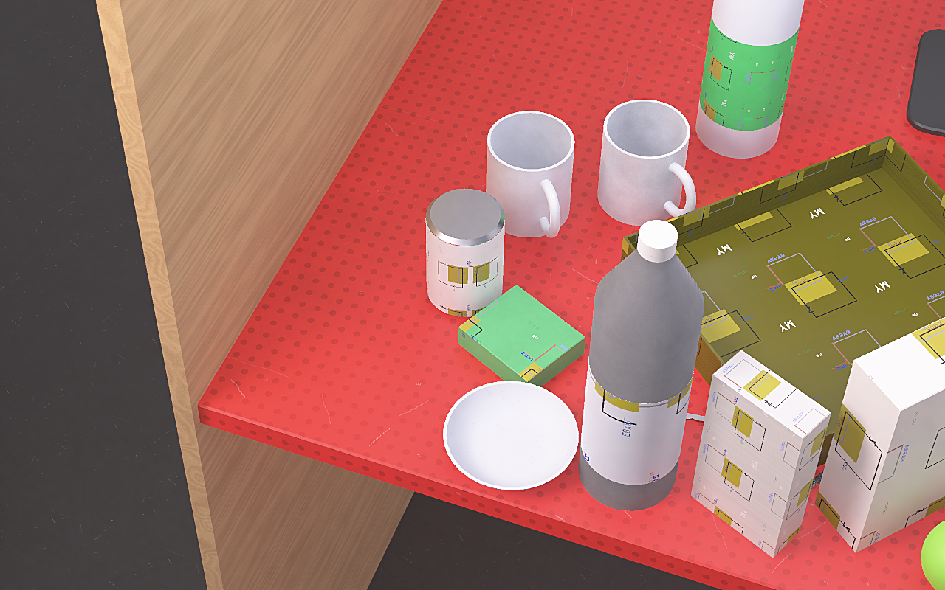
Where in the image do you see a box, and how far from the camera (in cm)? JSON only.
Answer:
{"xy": [758, 452], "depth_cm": 146.2}

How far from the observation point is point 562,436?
1.606 m

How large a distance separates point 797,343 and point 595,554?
2.902ft

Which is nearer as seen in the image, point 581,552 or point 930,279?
point 930,279

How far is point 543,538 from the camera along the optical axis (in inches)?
99.33

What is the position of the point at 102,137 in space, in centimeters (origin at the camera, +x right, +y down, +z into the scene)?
(-63.8, -27.2, 305.5)

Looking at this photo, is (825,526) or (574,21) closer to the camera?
(825,526)

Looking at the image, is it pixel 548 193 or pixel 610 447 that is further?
pixel 548 193

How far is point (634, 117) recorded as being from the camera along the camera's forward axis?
1.796m

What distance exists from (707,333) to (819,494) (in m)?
0.213

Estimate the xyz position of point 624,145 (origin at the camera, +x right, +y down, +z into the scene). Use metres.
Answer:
(0.156, -0.154, 1.822)

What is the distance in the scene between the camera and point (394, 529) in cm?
252.2

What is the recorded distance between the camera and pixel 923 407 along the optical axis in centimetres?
140.6

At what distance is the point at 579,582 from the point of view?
97.45 inches

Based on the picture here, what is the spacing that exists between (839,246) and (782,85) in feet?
0.577

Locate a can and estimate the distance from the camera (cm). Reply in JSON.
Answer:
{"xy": [464, 251], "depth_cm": 163.8}

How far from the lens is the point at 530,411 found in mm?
1628

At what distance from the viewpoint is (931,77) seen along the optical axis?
1937mm

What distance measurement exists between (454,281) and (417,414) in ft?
0.434
